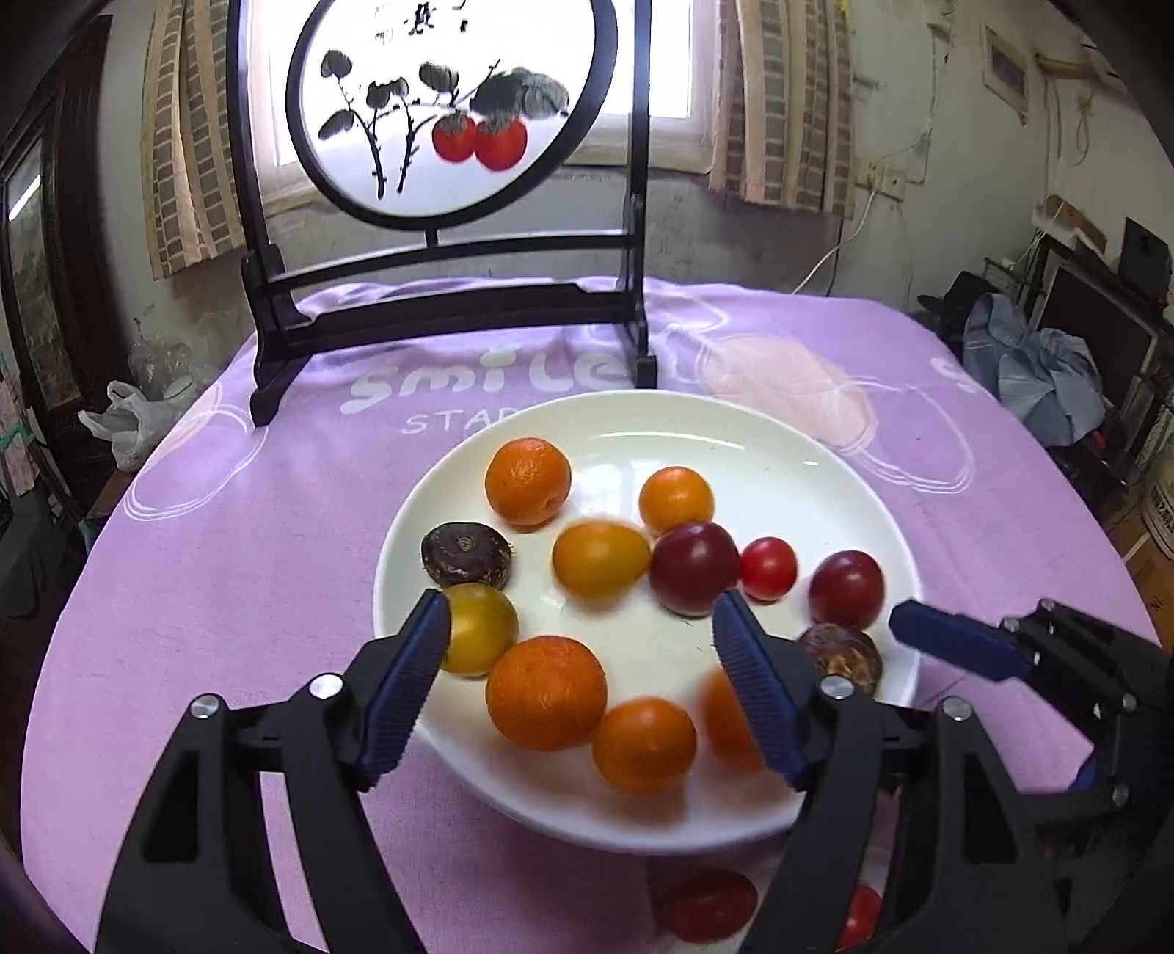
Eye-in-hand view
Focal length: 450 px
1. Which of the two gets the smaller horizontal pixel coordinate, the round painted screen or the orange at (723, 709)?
The round painted screen.
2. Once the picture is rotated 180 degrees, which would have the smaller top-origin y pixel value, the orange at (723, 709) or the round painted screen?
The orange.
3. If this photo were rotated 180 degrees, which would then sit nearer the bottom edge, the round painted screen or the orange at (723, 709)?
The round painted screen.
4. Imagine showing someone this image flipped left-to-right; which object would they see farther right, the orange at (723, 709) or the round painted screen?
The round painted screen.
